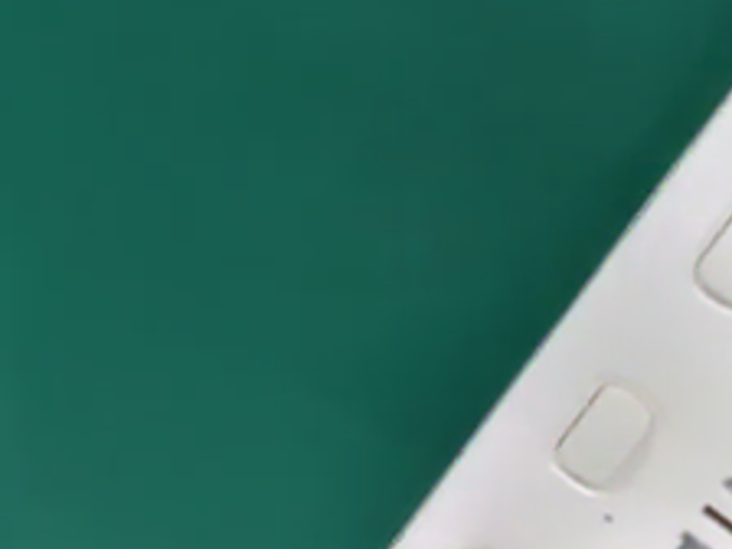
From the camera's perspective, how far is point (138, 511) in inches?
12.77

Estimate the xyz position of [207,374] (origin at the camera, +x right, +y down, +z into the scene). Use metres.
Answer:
(-0.034, 0.021, 0.316)

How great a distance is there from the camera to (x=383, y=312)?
305 mm

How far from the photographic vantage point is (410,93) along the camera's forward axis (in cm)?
29.8

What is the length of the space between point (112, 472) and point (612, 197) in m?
0.12

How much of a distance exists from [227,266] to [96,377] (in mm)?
39

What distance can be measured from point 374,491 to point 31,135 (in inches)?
4.17

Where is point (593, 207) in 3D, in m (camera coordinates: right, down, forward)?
(0.045, -0.013, 0.293)

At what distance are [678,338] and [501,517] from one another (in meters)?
0.05

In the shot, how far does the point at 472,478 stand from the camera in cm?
28.0

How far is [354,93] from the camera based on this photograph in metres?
0.30

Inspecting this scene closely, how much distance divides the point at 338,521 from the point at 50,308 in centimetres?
7.8

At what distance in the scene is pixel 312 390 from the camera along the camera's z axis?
311mm

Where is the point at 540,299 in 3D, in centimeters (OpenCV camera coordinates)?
(3.5, 0.5, 29.8)

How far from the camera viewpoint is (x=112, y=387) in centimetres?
32.1

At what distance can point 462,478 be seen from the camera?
281 millimetres

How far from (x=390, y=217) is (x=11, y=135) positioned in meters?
0.09

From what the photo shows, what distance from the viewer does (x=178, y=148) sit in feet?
1.02
